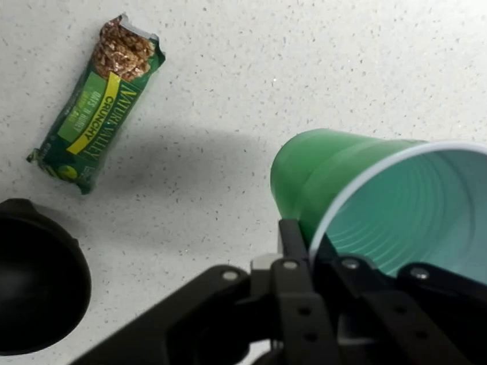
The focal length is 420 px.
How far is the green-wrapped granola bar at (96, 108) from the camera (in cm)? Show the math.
Real size ~ 12.6 cm
Edges: (57, 177), (141, 31)
Apparent size = sqrt((141 - 57)**2 + (177 - 31)**2) = 168 px
Depth = focal length * real size / apparent size = 420 * 12.6 / 168 = 31.5 cm
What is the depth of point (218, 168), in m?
0.362
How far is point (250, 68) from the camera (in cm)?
33.1
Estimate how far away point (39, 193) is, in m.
0.346
